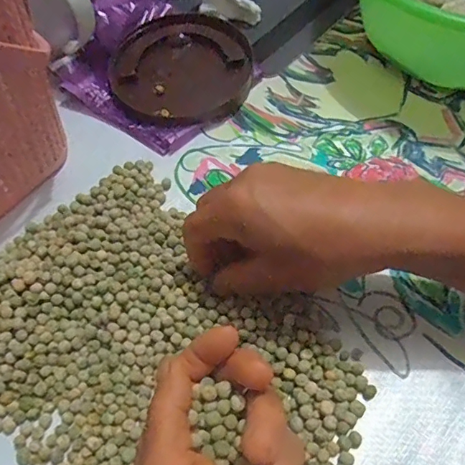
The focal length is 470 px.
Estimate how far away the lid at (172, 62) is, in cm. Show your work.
Edge pixels: (108, 69), (254, 69)
True size ≈ 12.5 cm
Apparent size = 254 - 108 = 146 px
Depth = focal length × true size / apparent size = 470 × 12.5 / 146 = 40.2 cm
